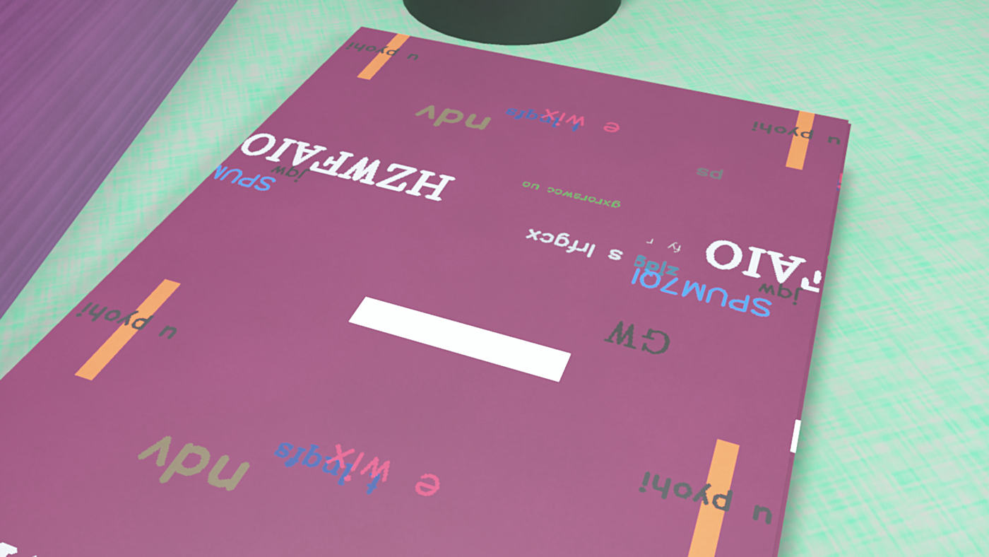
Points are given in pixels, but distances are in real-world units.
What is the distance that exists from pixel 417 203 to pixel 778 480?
0.110m

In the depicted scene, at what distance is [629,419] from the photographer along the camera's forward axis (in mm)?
181

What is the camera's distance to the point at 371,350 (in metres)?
0.194

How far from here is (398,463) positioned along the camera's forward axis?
6.82 inches

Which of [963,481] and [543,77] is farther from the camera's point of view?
[543,77]

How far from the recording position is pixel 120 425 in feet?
0.590

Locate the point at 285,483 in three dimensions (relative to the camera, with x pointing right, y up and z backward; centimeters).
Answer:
(-3.9, -3.8, -17.0)

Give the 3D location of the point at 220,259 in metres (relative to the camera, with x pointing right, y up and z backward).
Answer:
(-0.064, 0.005, -0.216)

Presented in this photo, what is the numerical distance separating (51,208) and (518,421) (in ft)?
0.493

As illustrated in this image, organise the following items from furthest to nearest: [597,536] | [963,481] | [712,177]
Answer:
[712,177]
[963,481]
[597,536]

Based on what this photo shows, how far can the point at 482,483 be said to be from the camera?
0.558 ft

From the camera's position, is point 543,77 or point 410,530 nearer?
point 410,530

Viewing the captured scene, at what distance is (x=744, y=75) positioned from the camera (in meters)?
0.321

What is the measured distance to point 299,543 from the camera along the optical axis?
16.1 cm

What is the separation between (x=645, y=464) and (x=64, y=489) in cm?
10.7

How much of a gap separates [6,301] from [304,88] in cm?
9.9

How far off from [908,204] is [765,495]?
137 millimetres

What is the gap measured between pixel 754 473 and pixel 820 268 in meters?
0.063

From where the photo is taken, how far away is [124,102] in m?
0.283

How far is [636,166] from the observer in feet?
0.798

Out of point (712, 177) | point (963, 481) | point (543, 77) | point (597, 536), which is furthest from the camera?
point (543, 77)

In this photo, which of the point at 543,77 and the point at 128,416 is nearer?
the point at 128,416

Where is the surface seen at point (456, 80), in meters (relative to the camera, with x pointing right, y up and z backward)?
(-0.011, 0.059, -0.275)
